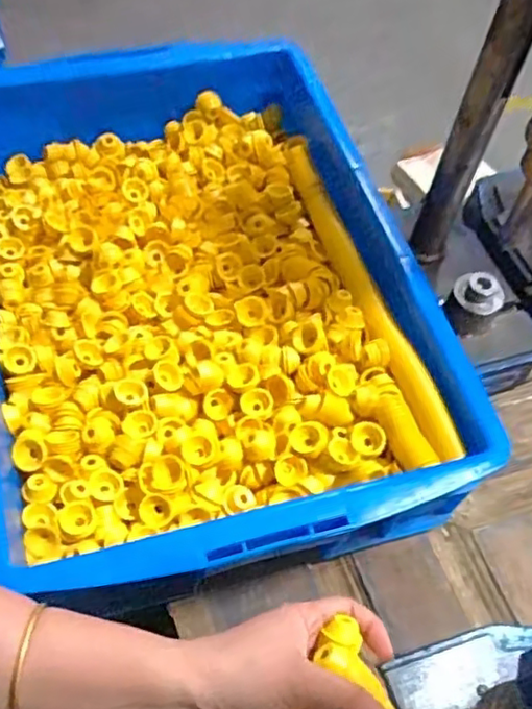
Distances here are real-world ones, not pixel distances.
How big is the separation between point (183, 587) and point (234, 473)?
0.315 feet

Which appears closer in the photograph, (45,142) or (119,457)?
(119,457)

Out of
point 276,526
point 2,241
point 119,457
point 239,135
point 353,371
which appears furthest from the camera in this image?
point 239,135

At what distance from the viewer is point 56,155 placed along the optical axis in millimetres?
674

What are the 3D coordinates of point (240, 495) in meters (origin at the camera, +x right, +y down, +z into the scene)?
(-0.019, 0.107, 0.476)

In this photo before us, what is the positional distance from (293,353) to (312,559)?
0.163 m

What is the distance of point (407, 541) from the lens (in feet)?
1.724

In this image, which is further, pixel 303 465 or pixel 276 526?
pixel 303 465

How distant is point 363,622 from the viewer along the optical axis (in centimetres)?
38.1

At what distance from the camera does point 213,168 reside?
0.674 meters

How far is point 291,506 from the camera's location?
1.360ft

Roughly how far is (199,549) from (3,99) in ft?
1.533

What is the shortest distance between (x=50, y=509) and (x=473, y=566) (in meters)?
0.338

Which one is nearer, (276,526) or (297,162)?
(276,526)

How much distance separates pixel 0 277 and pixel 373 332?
33.2cm

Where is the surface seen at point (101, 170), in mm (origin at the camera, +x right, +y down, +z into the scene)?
(-155, -165, 653)

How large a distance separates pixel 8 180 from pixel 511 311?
0.489 meters

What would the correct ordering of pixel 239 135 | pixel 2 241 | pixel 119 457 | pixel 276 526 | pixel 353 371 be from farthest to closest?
pixel 239 135, pixel 2 241, pixel 353 371, pixel 119 457, pixel 276 526

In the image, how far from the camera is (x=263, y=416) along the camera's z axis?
51.1 cm

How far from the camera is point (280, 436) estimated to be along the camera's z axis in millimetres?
490

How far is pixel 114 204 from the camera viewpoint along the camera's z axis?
2.066 feet

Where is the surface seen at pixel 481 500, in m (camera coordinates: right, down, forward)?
(0.184, 0.130, 0.560)

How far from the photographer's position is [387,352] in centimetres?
52.4
